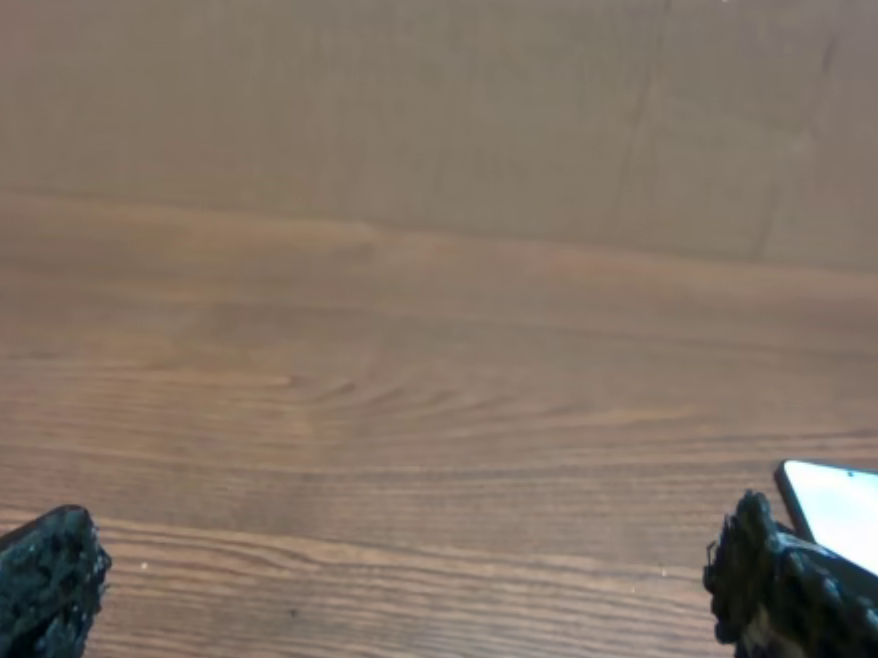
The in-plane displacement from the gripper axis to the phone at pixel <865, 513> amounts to 0.23 meters to the right and 0.16 meters down.
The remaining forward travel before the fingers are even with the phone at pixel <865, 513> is 0.18 meters.
